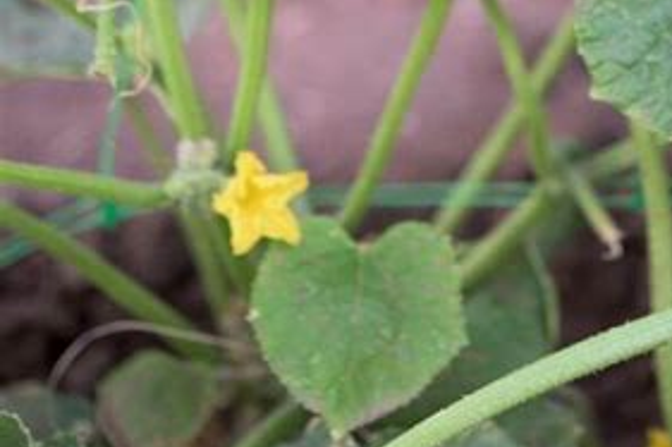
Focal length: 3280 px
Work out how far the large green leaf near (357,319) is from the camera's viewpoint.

83.0 centimeters

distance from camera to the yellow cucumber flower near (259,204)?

85.3 centimeters

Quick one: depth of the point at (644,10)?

80.9 centimeters

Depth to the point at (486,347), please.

90.5 centimeters

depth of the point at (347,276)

84.3 centimeters

